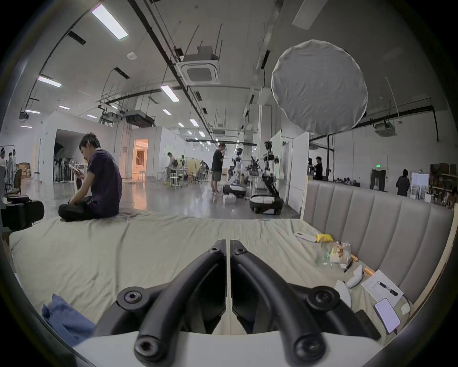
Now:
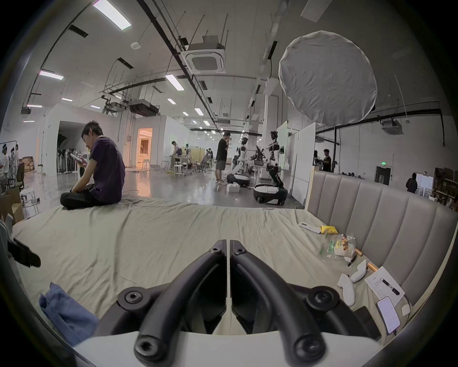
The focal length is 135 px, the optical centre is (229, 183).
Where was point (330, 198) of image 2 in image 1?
[324, 207]
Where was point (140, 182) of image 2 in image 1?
[136, 193]
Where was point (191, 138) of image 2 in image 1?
[186, 149]
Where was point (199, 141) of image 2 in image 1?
[194, 152]
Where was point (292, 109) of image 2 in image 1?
[285, 119]
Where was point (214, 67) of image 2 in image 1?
[208, 78]
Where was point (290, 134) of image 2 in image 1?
[284, 143]
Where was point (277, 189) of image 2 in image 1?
[273, 199]
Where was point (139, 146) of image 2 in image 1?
[135, 157]
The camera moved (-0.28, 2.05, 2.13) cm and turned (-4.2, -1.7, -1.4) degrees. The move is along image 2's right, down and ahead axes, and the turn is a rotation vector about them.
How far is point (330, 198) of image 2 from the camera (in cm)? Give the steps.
In image 1: (324, 207)
Lens distortion: too large to triangulate
Depth ≈ 73.5 cm
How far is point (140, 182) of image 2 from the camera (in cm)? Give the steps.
In image 1: (136, 193)
Lens distortion: too large to triangulate
Depth ≈ 380.0 cm
